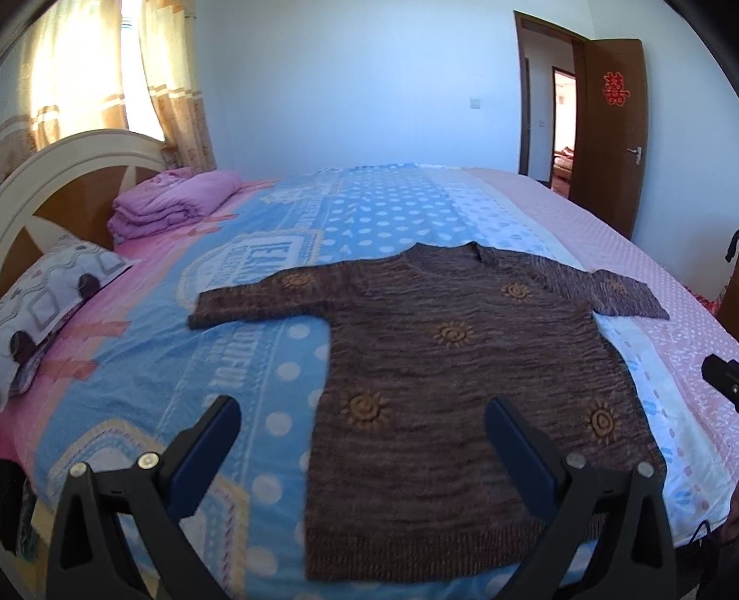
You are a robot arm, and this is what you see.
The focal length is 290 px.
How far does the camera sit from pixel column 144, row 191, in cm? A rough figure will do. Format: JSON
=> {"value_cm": 90}
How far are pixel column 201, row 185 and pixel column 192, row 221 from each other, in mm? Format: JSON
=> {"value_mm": 229}
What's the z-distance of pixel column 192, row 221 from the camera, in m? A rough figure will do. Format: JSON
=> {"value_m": 0.89}
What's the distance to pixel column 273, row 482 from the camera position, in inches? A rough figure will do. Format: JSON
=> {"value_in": 9}
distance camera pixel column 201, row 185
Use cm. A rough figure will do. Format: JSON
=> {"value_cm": 100}
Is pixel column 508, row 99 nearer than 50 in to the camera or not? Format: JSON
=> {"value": false}
